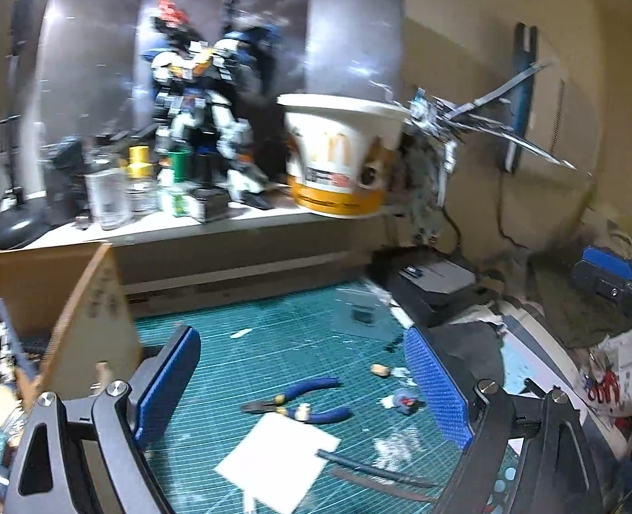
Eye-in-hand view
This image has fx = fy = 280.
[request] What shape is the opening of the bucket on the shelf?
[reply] The bucket's opening is round.
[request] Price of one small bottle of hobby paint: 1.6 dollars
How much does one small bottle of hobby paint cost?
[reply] One small bottle of hobby paint costs 1.6 dollars.
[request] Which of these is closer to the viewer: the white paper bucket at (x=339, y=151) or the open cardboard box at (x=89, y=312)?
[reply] The open cardboard box.
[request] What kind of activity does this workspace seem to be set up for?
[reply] Building or painting model kits
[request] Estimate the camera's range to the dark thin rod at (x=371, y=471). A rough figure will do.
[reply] 208mm.
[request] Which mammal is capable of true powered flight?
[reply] The bat
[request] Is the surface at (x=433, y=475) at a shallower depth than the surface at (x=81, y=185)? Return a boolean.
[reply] True
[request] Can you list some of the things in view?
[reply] Robot figure, bucket, small bottles, pliers, cutting mat, box, white paper
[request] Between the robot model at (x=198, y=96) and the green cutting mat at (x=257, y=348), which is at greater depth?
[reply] The green cutting mat.
